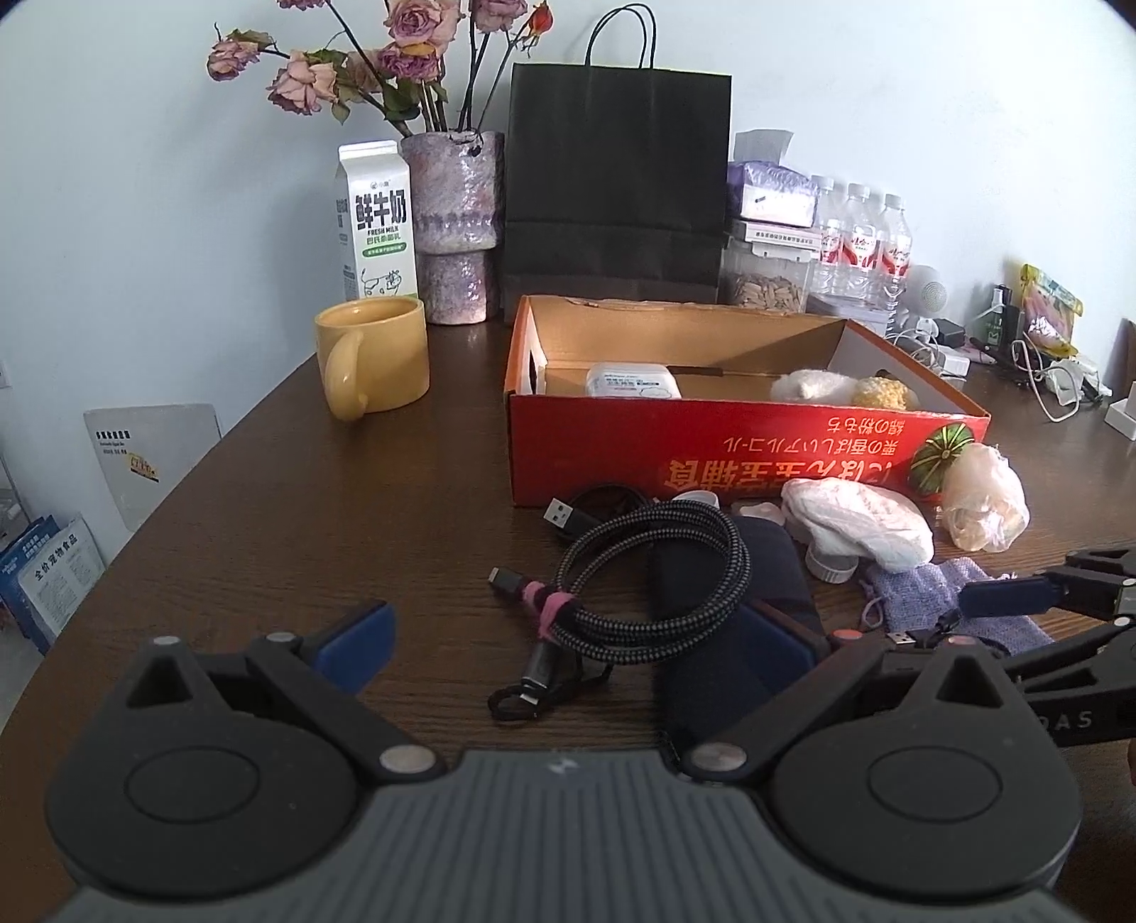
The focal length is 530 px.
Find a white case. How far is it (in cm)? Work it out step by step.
Position in the image: (632, 380)
Edge pixels: (585, 379), (675, 381)
Size in the image = sqrt((675 - 585)^2 + (381 - 379)^2) = 90 px
Actual size ≈ 6.3 cm
Distance from the camera = focal length * actual size / size in the image = 530 * 6.3 / 90 = 37.1 cm
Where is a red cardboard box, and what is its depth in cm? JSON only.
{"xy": [739, 455], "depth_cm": 28.6}
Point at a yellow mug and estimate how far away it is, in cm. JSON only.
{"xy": [373, 366], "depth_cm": 38.7}
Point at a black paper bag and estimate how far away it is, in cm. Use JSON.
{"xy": [618, 185], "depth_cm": 53.4}
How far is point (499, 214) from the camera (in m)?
0.568
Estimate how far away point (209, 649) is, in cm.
20.1
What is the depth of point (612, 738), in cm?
18.2
